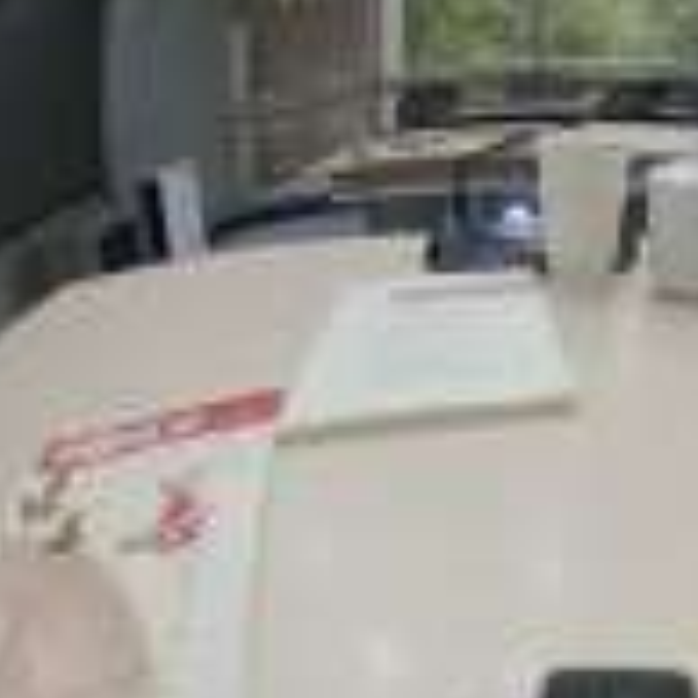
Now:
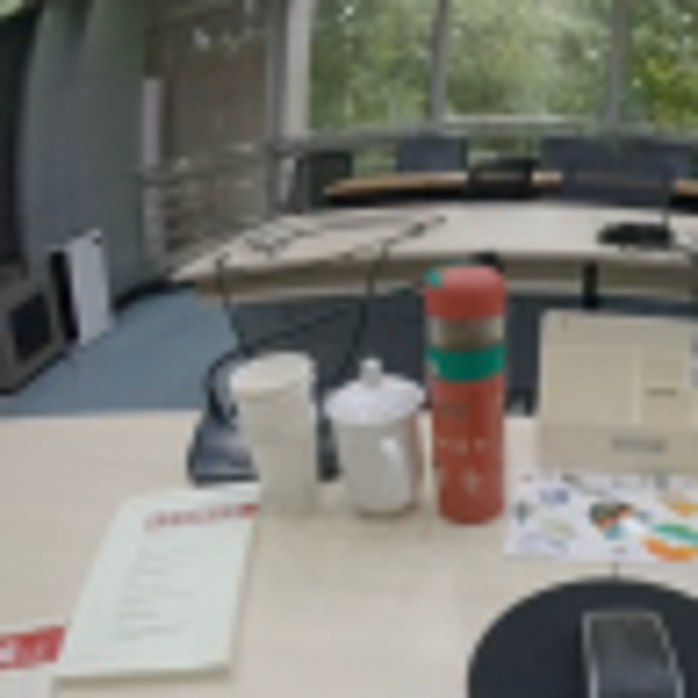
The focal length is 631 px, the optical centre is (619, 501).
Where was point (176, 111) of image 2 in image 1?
[267, 50]
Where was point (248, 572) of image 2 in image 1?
[551, 333]
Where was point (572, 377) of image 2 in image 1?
out of view
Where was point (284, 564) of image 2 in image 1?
[594, 329]
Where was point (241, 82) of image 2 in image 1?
[336, 22]
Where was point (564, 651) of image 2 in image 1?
out of view
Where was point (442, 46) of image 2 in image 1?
out of view
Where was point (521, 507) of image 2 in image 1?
out of view
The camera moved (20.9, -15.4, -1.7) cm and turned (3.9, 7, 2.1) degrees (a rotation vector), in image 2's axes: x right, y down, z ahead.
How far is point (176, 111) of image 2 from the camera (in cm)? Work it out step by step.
Match in image 1: (267, 50)
Lens distortion: too large to triangulate
Depth ≈ 347.1 cm
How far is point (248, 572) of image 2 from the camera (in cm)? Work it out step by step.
Match in image 1: (551, 333)
Lens distortion: too large to triangulate
Depth ≈ 47.6 cm
